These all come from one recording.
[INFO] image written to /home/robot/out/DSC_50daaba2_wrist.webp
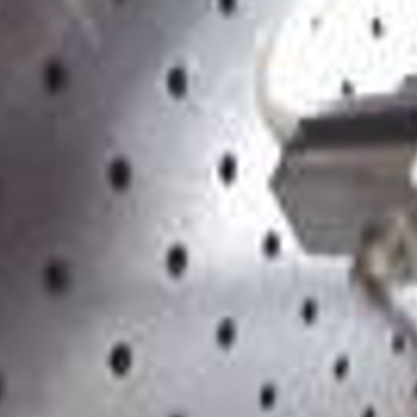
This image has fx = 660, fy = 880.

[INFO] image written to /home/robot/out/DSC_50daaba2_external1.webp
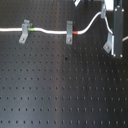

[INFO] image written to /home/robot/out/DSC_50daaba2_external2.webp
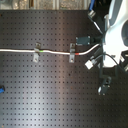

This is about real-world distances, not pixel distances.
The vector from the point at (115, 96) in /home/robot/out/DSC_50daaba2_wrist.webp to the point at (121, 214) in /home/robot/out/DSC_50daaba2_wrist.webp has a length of 21 millimetres.
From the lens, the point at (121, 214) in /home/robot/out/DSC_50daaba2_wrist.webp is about 156 millimetres away.
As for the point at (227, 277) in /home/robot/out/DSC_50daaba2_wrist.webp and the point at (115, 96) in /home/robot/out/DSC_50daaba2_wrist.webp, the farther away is the point at (227, 277) in /home/robot/out/DSC_50daaba2_wrist.webp.
